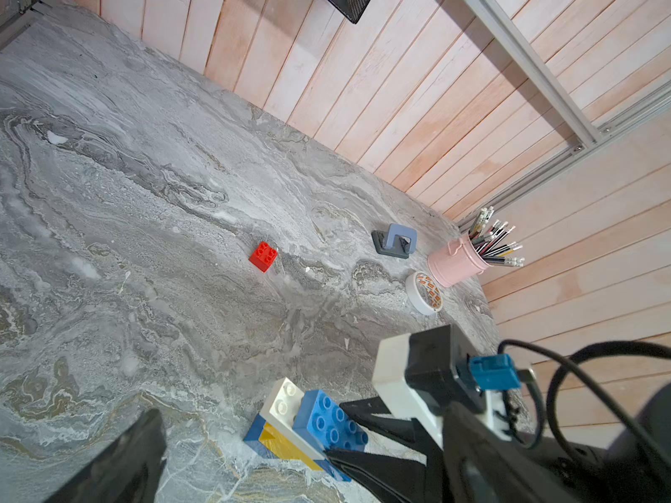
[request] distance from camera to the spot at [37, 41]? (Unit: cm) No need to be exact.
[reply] 38 cm.
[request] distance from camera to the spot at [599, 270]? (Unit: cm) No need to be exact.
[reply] 75 cm.
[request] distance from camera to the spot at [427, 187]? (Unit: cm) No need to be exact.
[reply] 89 cm.
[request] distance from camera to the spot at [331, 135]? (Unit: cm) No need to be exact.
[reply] 72 cm.
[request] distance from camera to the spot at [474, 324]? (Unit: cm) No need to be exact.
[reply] 73 cm.
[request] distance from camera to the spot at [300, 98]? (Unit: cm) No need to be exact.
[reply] 64 cm.
